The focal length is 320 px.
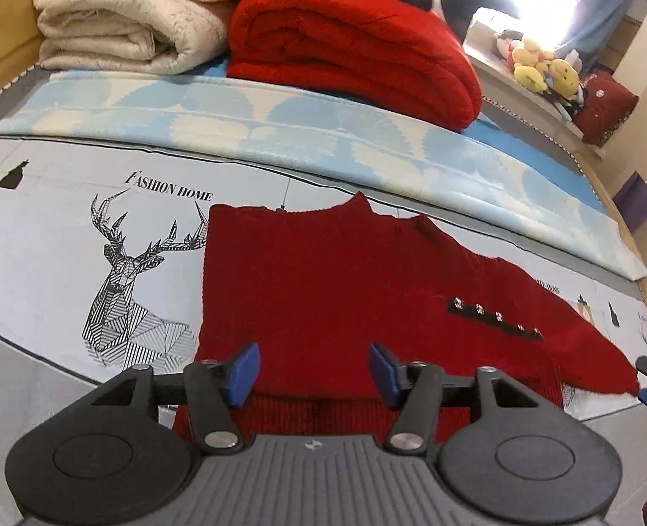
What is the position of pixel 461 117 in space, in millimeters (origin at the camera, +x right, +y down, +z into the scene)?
(307, -326, 600)

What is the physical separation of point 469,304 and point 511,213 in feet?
0.897

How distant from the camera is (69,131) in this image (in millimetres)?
363

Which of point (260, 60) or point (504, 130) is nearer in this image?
point (260, 60)

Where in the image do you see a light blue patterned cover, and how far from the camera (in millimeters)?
[325,129], 512 millimeters

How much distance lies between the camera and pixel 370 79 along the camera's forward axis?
1.861 ft

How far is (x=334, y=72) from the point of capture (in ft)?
1.841

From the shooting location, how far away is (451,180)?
53.3cm

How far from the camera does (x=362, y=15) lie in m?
0.428

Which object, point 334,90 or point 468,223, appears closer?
point 468,223

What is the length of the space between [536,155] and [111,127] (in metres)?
1.128

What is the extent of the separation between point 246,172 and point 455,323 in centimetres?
33.5

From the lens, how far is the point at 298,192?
0.414 meters

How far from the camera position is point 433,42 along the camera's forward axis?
18.27 inches

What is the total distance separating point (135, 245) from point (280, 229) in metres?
0.167

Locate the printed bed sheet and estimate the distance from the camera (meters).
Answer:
(50, 252), 0.265 meters

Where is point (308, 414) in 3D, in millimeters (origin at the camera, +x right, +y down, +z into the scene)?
(-13, 131, 250)

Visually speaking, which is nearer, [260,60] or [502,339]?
[502,339]

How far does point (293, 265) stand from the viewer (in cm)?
32.7

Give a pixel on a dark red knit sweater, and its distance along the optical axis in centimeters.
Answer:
(325, 286), 32.7 centimeters

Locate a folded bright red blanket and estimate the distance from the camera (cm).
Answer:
(355,53), 50.9 cm

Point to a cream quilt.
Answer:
(126, 32)
